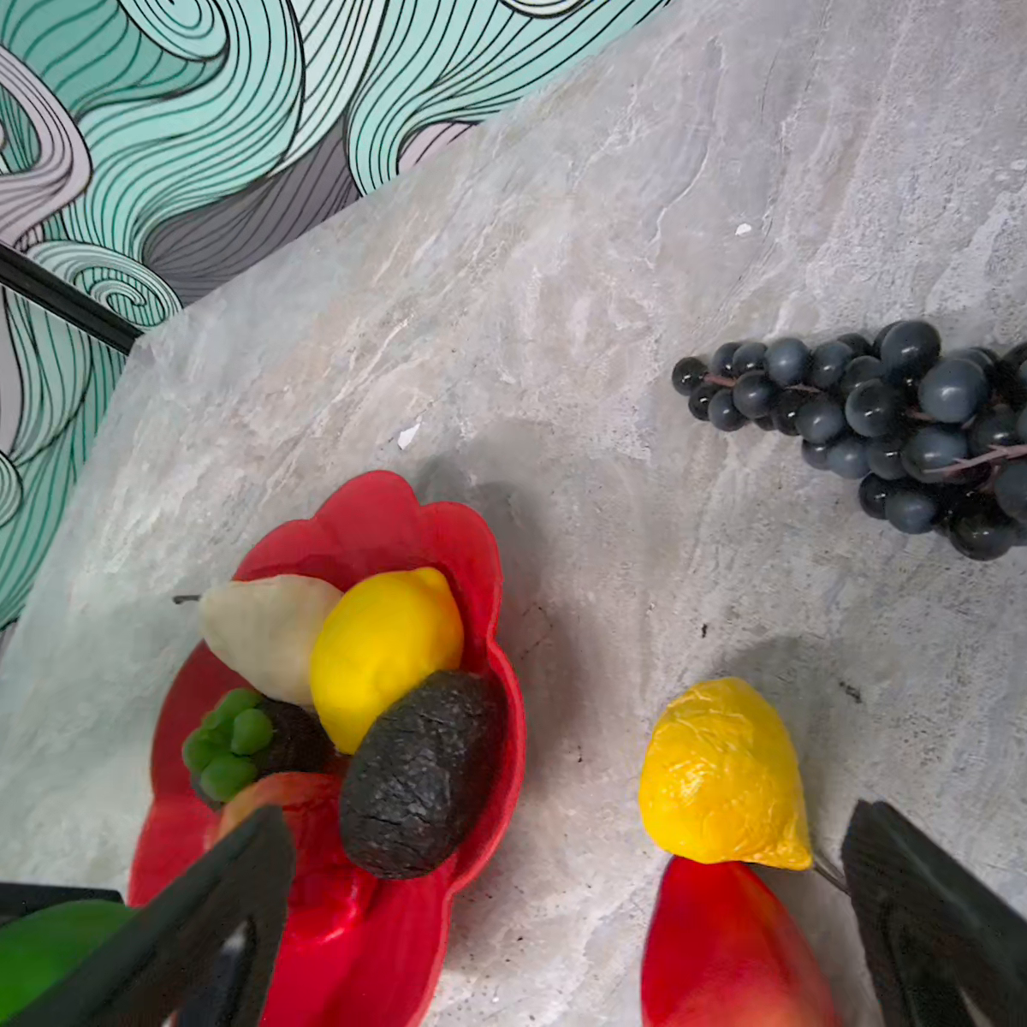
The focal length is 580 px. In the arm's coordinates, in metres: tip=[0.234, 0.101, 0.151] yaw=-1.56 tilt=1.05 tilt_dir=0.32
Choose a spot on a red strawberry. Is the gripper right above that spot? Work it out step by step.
Red strawberry: pixel (725, 951)
Where the gripper would land: (724, 837)
Offset right in the picture ≈ -0.004 m
Offset up in the picture ≈ -0.028 m
Picture right, in the arm's axes = (cos(yaw), sin(yaw)) = (cos(-1.56), sin(-1.56)) = (0.011, -1.000)
Picture up, in the arm's axes = (-sin(yaw), cos(yaw)) = (1.000, 0.011)
Move = offset right * picture right + offset up * picture up = -0.004 * (0.011, -1.000) + (-0.028) * (1.000, 0.011) = (-0.028, 0.004) m
New position = tip + move = (0.234, 0.101) + (-0.028, 0.004) = (0.206, 0.105) m
Distance to move = sqrt((-0.028)^2 + 0.004^2) = 0.028 m
Lined up (within 0.02 m)? 0.028 >= 0.02, so no
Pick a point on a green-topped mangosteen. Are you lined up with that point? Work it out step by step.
Green-topped mangosteen: pixel (233, 743)
Where the gripper would land: (724, 837)
Offset right in the picture ≈ -0.234 m
Offset up in the picture ≈ 0.041 m
Picture right, in the arm's axes = (cos(yaw), sin(yaw)) = (cos(-1.56), sin(-1.56)) = (0.011, -1.000)
Picture up, in the arm's axes = (-sin(yaw), cos(yaw)) = (1.000, 0.011)
Move = offset right * picture right + offset up * picture up = -0.234 * (0.011, -1.000) + 0.041 * (1.000, 0.011) = (0.038, 0.234) m
New position = tip + move = (0.234, 0.101) + (0.038, 0.234) = (0.272, 0.335) m
Distance to move = sqrt(0.038^2 + 0.234^2) = 0.237 m
Lined up (within 0.02 m)? 0.237 >= 0.02, so no
